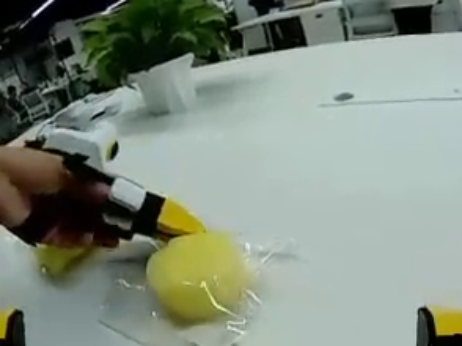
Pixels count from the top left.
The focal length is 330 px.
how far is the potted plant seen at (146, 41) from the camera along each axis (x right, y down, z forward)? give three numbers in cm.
(-17.3, -29.8, 72.6)
